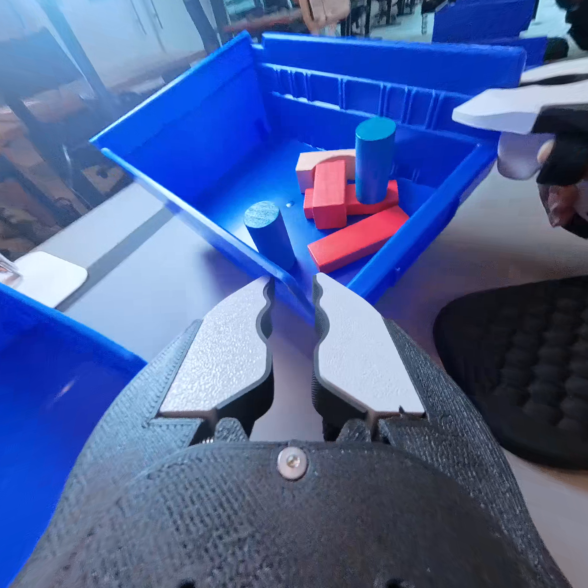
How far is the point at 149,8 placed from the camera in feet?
12.192

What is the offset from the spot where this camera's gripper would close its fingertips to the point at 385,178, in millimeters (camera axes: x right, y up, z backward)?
(79, 91, -69)

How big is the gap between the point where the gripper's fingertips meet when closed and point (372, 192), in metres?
0.135

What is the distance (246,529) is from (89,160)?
160.6 centimetres

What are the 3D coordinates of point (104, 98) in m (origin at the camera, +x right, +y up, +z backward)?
(-0.365, 0.376, -0.474)

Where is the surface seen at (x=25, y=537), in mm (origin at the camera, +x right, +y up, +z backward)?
(-184, -168, -169)

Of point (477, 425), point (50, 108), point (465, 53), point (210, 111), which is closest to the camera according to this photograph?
point (477, 425)

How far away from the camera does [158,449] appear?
0.181ft

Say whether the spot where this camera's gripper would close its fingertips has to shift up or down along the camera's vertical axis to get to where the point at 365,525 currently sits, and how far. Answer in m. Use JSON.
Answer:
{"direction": "down", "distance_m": 0.048}

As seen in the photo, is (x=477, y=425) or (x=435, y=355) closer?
(x=477, y=425)

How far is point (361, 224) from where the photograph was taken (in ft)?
0.730

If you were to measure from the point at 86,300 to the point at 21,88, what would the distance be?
128.5cm

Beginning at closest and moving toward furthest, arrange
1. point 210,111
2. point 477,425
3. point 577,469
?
point 477,425 < point 577,469 < point 210,111

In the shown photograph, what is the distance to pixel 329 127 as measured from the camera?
0.904ft

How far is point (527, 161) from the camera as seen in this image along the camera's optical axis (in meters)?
0.177

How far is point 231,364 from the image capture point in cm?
7.6

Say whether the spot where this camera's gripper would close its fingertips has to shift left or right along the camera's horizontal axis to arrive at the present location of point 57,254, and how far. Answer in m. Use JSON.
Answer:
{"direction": "left", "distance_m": 0.371}

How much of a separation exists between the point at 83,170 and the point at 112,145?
48.21 inches

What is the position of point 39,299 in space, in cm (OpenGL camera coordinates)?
(-33.1, -0.8, -32.0)

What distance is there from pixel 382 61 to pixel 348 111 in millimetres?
50

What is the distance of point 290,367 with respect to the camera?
21.7 centimetres

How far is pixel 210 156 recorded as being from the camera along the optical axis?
1.034 ft

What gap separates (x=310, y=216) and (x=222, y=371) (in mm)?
213

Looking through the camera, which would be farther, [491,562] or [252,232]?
[252,232]

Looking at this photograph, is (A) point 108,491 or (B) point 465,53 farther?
(B) point 465,53

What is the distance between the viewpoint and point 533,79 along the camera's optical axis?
166mm

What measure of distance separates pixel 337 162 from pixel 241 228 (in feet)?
0.401
